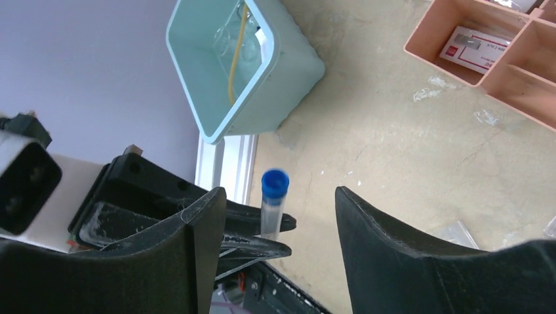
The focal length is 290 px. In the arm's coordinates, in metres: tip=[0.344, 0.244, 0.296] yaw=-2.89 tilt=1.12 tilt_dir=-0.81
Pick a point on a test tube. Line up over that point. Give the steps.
Test tube: pixel (275, 180)
Spot straight below the gripper: (446, 175)
Offset right in the picture ≈ 0.009 m, ignoring height (the point only appears left of the landing spot because of the viewpoint)
Offset up in the picture ≈ 0.007 m
Picture right, in the arm's axes = (cos(yaw), sin(yaw)) = (cos(-2.89), sin(-2.89)) = (-0.969, -0.249)
Picture up, in the arm's axes = (-sin(yaw), cos(yaw)) = (0.249, -0.969)
Move = offset right · picture right + offset up · picture up = 0.009 · (-0.969, -0.249) + 0.007 · (0.249, -0.969) = (-0.007, -0.009) m
Target = tip + move = (0.344, 0.244) + (-0.007, -0.009) = (0.337, 0.235) m
Distance to move = √((-0.007)² + (-0.009)²) = 0.011 m
Lined up before the move (within 0.02 m)? 0.011 < 0.02, so yes
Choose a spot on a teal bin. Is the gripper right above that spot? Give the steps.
Teal bin: pixel (288, 72)
Spot straight below the gripper: (446, 175)
Offset right in the picture ≈ -0.173 m
Offset up in the picture ≈ 0.144 m
Picture right, in the arm's axes = (cos(yaw), sin(yaw)) = (cos(-2.89), sin(-2.89)) = (-0.969, -0.249)
Picture up, in the arm's axes = (-sin(yaw), cos(yaw)) = (0.249, -0.969)
Move = offset right · picture right + offset up · picture up = -0.173 · (-0.969, -0.249) + 0.144 · (0.249, -0.969) = (0.203, -0.096) m
Target = tip + move = (0.344, 0.244) + (0.203, -0.096) = (0.547, 0.148) m
Distance to move = √(0.203² + (-0.096)²) = 0.225 m
Lined up (within 0.02 m)? 0.225 ≥ 0.02, so no
